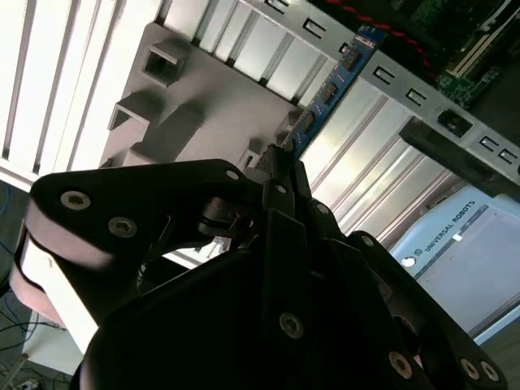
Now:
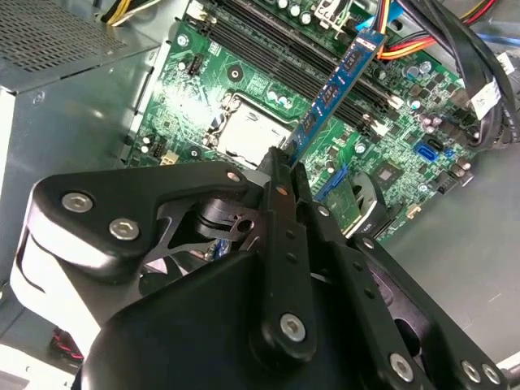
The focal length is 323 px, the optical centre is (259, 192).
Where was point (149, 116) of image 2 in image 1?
out of view
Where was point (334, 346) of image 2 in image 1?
on the gripper
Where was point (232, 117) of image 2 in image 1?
out of view
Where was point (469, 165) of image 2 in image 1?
out of view
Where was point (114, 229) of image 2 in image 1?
on the gripper
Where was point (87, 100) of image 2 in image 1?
out of view
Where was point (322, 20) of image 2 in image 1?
out of view
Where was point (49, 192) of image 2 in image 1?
on the gripper
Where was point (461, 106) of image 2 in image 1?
out of view
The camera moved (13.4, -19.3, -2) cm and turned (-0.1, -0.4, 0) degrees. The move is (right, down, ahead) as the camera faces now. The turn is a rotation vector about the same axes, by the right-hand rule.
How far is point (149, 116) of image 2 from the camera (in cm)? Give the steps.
Same point in image 1: out of view, so can't triangulate
Depth by eye ~ 26.2 cm
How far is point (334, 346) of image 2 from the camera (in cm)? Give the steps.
Same point in image 1: it moves with the camera, so can't triangulate
Depth by eye ~ 7.5 cm
